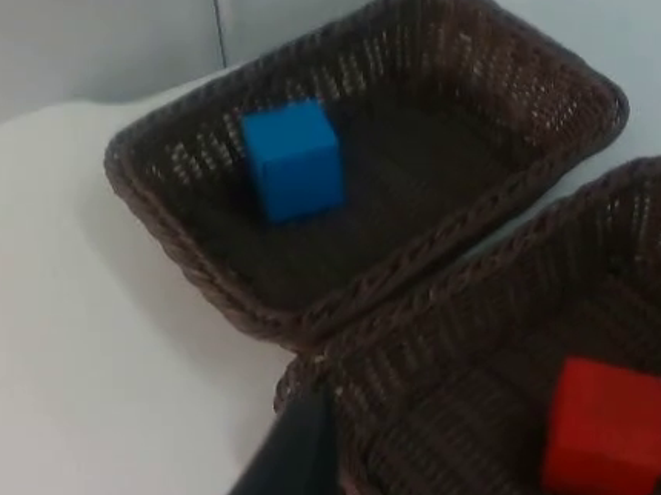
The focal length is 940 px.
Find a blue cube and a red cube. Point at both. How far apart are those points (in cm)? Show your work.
Blue cube: at (291, 142), depth ≈ 57.0 cm
Red cube: at (607, 418), depth ≈ 45.4 cm
Offset across the image ≈ 21.1 cm
Depth offset = 57.0 - 45.4 = 11.6 cm
Distance = sqrt(offset across the image^2 + depth offset^2) = sqrt(21.1^2 + 11.6^2) = 24.1 cm
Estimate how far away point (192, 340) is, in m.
0.562
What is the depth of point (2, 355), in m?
0.557
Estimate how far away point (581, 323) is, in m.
0.549
